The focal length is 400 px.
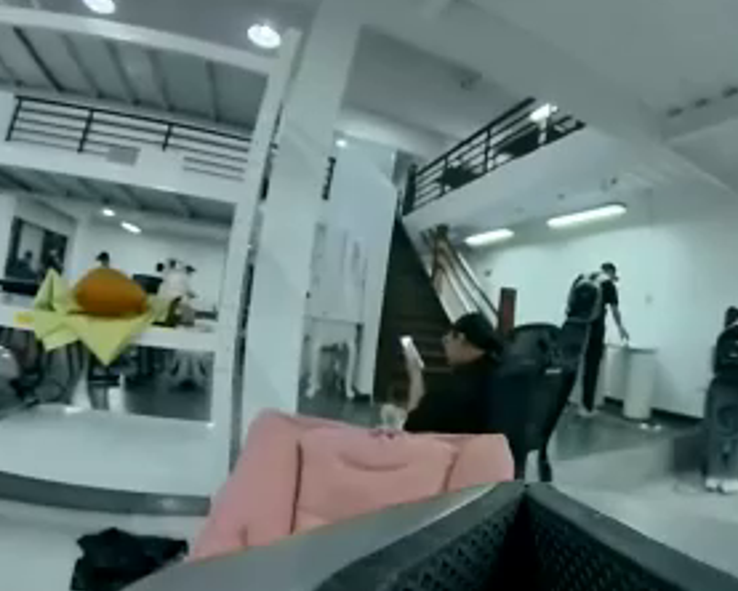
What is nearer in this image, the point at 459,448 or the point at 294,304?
the point at 459,448

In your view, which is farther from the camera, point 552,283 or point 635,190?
point 552,283

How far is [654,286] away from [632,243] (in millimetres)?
552

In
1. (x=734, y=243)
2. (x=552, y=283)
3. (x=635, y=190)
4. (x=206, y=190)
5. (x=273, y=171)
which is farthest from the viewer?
(x=552, y=283)

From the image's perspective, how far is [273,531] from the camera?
2.819 ft

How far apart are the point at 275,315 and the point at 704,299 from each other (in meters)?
3.448

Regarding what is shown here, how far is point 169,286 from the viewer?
4.344 feet

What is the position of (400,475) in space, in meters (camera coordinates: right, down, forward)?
(0.056, 0.415, 0.901)

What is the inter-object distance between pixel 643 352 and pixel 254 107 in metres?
3.646

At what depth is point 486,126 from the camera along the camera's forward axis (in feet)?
14.870

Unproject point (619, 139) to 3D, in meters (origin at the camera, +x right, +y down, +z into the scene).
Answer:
(1.663, -1.115, 2.280)

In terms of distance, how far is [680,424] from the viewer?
2726mm

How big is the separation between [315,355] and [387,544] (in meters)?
3.907

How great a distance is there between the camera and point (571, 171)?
3576mm

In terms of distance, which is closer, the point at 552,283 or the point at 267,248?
the point at 267,248

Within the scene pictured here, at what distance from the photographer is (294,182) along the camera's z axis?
1.658m

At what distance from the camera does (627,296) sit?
352.0 centimetres

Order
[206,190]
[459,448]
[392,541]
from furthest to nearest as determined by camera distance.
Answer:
[206,190], [459,448], [392,541]

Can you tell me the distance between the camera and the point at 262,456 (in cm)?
94.3

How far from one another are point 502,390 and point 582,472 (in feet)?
4.915

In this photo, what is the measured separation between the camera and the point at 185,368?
3676 millimetres

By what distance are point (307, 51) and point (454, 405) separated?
161.2 centimetres

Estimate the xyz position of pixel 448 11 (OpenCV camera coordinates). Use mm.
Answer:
(325, -1513, 1856)
